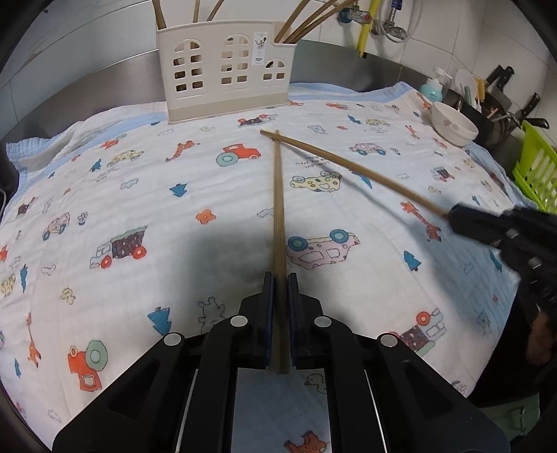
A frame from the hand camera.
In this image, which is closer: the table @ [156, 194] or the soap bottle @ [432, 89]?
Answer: The nearer one is the table.
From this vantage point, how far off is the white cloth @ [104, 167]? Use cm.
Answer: About 18.4 centimetres from the camera.
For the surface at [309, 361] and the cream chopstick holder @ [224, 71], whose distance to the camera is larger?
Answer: It would be the cream chopstick holder @ [224, 71].
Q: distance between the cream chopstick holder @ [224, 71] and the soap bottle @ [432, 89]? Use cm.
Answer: It comes to 49.6 centimetres.
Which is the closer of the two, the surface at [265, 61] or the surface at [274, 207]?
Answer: the surface at [274, 207]
